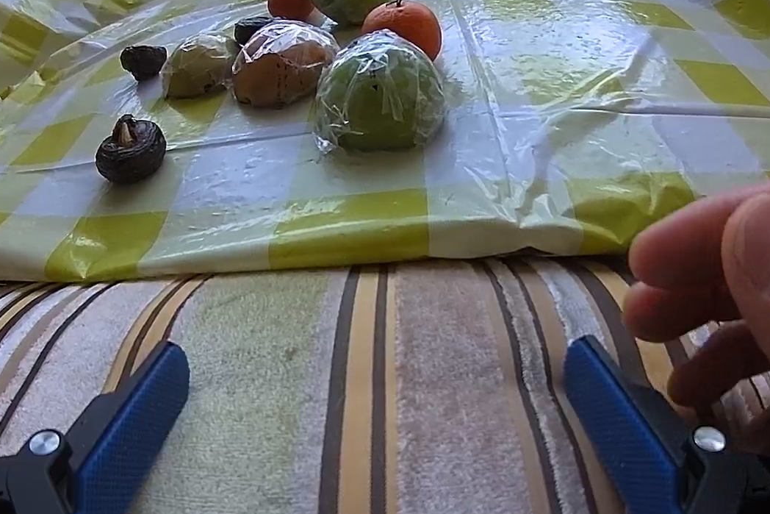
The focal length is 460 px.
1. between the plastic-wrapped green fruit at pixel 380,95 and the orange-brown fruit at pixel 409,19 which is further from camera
orange-brown fruit
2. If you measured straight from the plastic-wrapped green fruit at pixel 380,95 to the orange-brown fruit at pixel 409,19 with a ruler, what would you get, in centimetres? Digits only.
6.8
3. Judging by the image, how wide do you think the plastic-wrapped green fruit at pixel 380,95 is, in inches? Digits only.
2.2
